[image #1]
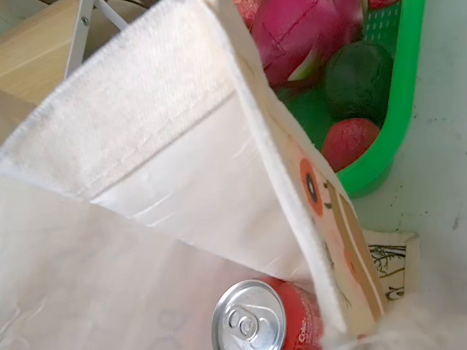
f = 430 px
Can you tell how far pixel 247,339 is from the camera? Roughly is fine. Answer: 10 inches
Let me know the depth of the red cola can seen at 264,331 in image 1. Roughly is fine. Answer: 10 inches
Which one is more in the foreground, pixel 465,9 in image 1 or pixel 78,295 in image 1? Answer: pixel 78,295 in image 1
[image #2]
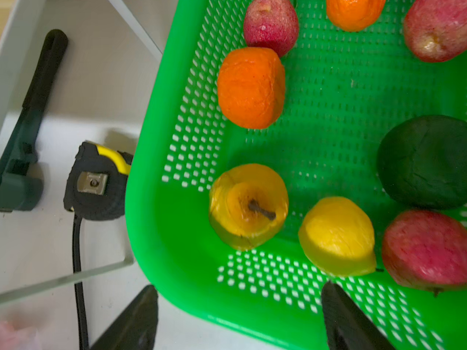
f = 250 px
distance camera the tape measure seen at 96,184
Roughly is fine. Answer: 10 inches
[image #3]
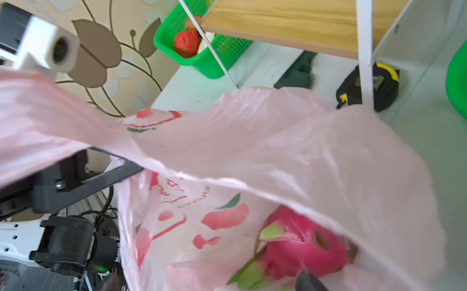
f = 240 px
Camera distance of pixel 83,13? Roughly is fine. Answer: 22 inches
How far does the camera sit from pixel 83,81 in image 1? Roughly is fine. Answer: 5 inches
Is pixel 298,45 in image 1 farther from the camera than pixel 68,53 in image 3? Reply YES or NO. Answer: YES
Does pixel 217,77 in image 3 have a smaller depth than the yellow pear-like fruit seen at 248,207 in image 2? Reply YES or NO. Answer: NO
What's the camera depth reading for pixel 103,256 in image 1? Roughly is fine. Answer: 9 inches
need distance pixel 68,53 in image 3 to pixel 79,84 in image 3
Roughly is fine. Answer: 19 inches
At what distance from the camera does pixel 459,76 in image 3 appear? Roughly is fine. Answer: 10 inches
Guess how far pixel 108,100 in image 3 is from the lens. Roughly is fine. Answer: 26 inches
